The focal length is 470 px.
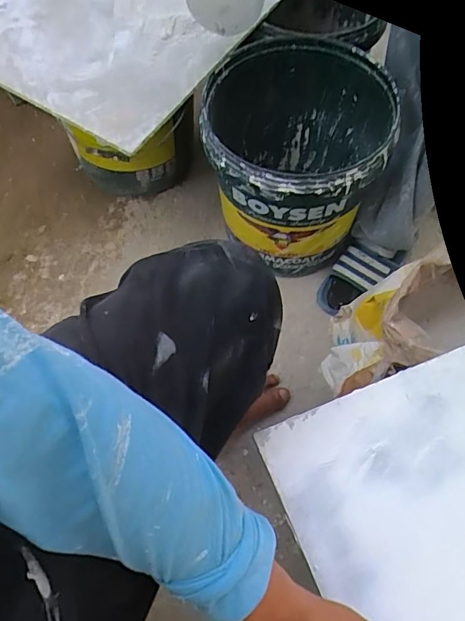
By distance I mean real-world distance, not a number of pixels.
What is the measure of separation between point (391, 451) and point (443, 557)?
0.342 feet

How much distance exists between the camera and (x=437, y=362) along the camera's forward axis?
21.33 inches

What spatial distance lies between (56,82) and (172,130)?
250mm

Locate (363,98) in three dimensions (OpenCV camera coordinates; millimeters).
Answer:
(248, -403, 900)

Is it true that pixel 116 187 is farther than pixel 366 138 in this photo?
Yes

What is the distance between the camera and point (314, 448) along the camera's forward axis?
1.606 feet

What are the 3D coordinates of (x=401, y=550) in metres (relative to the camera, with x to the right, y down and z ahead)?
(0.161, 0.229, 0.453)

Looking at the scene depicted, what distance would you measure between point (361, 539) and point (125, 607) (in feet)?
0.736

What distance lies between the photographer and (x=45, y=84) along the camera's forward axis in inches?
29.49

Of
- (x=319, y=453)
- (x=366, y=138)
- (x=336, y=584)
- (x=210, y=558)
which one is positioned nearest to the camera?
(x=210, y=558)

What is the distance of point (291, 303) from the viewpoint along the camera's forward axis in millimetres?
985

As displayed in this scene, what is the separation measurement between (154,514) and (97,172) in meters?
0.916

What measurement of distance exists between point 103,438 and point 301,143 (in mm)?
936

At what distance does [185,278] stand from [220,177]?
446 millimetres

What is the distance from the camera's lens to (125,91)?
79.7cm

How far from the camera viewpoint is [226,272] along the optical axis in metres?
0.385

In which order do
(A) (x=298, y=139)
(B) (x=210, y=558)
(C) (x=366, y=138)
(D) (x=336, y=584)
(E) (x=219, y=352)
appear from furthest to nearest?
(A) (x=298, y=139), (C) (x=366, y=138), (D) (x=336, y=584), (E) (x=219, y=352), (B) (x=210, y=558)

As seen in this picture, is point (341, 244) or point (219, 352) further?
point (341, 244)

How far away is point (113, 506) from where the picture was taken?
269 mm

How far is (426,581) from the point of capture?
1.455ft

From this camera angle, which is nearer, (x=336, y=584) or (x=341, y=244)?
(x=336, y=584)

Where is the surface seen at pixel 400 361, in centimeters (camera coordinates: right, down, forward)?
(20.6, 6.3, 58.2)

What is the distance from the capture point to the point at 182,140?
1006 mm
